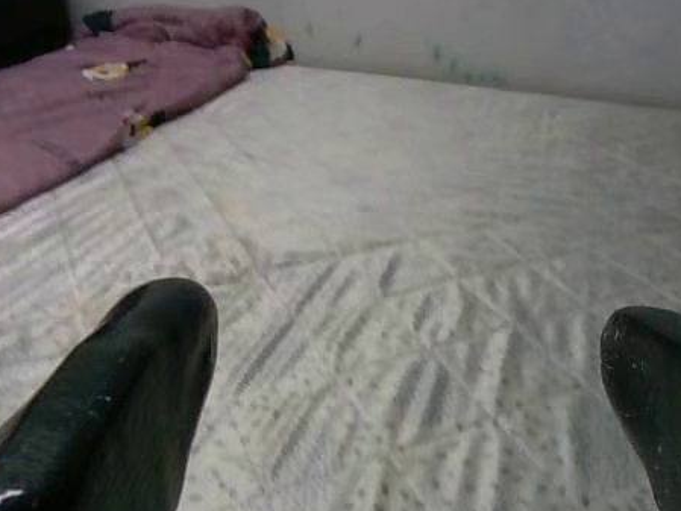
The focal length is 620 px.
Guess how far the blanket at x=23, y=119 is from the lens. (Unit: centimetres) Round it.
The camera is 105 centimeters from the blanket at x=23, y=119.
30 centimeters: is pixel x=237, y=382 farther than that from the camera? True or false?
True
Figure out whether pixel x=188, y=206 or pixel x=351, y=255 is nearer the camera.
Pixel x=351, y=255.
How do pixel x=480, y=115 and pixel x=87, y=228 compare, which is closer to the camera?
Closer: pixel x=87, y=228
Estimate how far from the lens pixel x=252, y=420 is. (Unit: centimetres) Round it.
The camera is 49 centimeters from pixel x=252, y=420.
